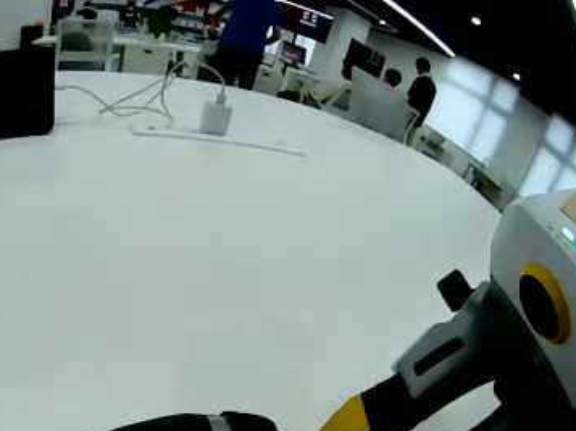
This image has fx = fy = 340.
Work out how far the spot at (213, 118) is from the camera's viewpoint.
A. 103.9 centimeters B. 28.7 centimeters C. 15.1 centimeters D. 54.6 centimeters
D.
How far apart, point to point, are the spot at (213, 118) and the spot at (155, 87)?
A. 34.0 centimeters B. 10.4 centimeters C. 18.8 centimeters
A.
Estimate how far the spot at (186, 112) lies from the spot at (107, 343) in the physical scene.
A. 54.5 centimeters B. 27.7 centimeters
A.
